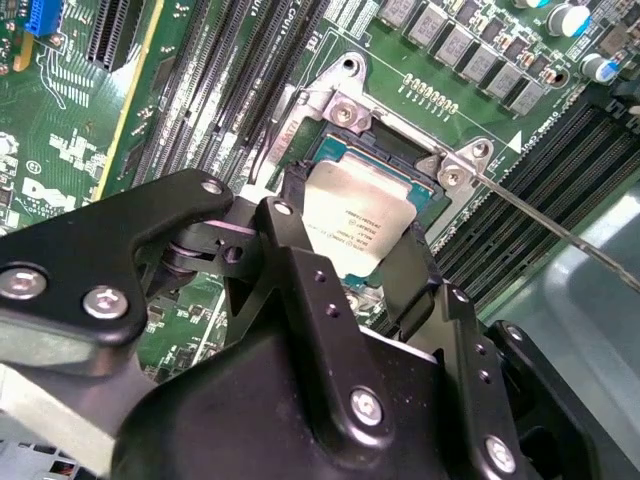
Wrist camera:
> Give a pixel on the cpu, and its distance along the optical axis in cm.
x=351, y=212, 14.5 centimeters
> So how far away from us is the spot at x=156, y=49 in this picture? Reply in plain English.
The camera is 9.9 centimeters from the spot at x=156, y=49.
